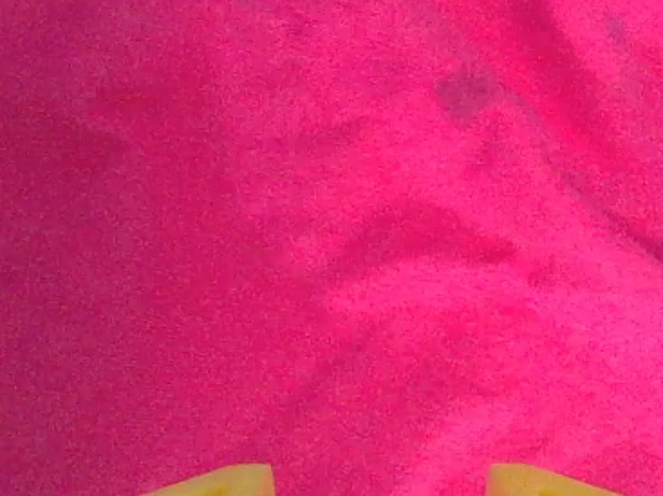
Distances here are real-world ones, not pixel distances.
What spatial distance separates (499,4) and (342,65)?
0.046 m

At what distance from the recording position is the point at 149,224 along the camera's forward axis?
0.145 metres

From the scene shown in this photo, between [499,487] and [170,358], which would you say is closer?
[499,487]

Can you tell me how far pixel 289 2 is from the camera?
0.501ft

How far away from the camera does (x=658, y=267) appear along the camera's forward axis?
194mm

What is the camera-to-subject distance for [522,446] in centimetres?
18.8

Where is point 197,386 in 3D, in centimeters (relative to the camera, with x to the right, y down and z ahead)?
(-2.8, 2.9, 15.0)

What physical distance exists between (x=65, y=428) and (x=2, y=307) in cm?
2.6

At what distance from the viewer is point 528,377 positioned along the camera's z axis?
0.186m

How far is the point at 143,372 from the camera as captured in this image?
0.478 ft

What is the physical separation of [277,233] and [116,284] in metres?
0.035

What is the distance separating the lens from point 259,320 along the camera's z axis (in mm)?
156

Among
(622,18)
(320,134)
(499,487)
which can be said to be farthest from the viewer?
(622,18)

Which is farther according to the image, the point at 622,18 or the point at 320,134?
the point at 622,18

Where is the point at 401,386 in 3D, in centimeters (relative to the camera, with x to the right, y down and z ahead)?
(1.7, 3.3, 17.0)

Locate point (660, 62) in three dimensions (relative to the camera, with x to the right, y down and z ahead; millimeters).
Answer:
(93, -53, 194)

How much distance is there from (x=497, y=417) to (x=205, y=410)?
3.07 inches

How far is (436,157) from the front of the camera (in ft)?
0.544

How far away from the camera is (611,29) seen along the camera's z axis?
18.7 centimetres

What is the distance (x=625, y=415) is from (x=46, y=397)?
15.4 cm

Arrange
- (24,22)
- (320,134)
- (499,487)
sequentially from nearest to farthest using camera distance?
(499,487) → (24,22) → (320,134)

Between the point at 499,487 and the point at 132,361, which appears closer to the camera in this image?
the point at 499,487

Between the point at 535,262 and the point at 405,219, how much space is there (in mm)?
39
